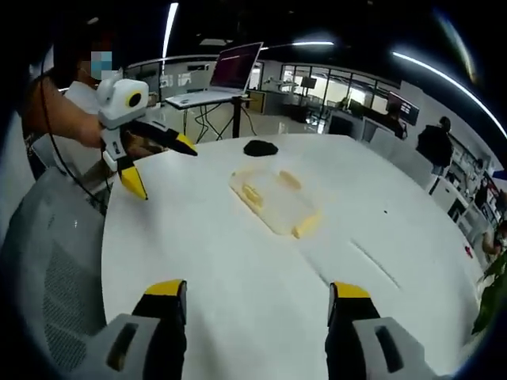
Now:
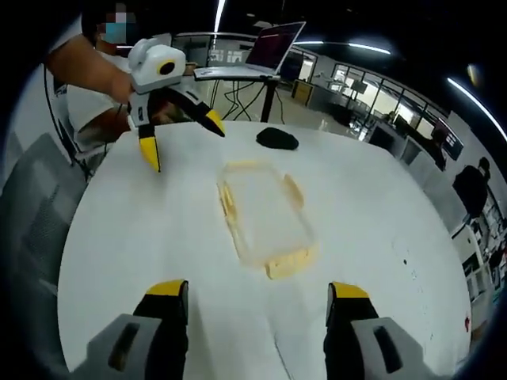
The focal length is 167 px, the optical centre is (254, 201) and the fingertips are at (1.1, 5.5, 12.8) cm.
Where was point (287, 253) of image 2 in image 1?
[303, 221]
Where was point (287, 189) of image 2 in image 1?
[283, 181]
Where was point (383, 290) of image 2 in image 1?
[383, 246]
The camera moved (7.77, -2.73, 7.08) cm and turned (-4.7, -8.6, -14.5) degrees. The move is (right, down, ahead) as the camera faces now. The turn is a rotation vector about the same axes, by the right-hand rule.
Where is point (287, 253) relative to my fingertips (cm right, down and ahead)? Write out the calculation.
In image 1: (303, 221)
Lens distortion: small
Without the rotation = (303, 221) rotated by (4.7, 8.6, 14.5) degrees = (326, 223)
Parallax in x = 326 - 287 = 39 px
Pixels from centre = 326 - 254 = 72 px
Depth = (focal length * move right - pixels from centre * move ahead) / parallax = (167 * 7.77 - 72 * 7.08) / 39 = (1297.59 - 509.76) / 39 = 787.83 / 39 = 20.2 cm
Right of the camera ~ 4.2 cm
Down from the camera ~ 6.6 cm
From the fingertips = (right, down, depth) - fingertips = (4.2, 6.6, 20.2) - (1.1, 5.5, 12.8) = (3.1, 1.1, 7.4) cm
Between the fingers? no
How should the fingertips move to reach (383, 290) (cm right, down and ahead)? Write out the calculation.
In image 1: (383, 246)
Lens distortion: too large to triangulate
Depth by eye ~ 17.1 cm
Right of the camera ~ 19.8 cm
Down from the camera ~ 13.7 cm
From the fingertips = (right, down, depth) - fingertips = (19.8, 13.7, 17.1) - (1.1, 5.5, 12.8) = (18.7, 8.2, 4.3) cm
Between the fingers? no
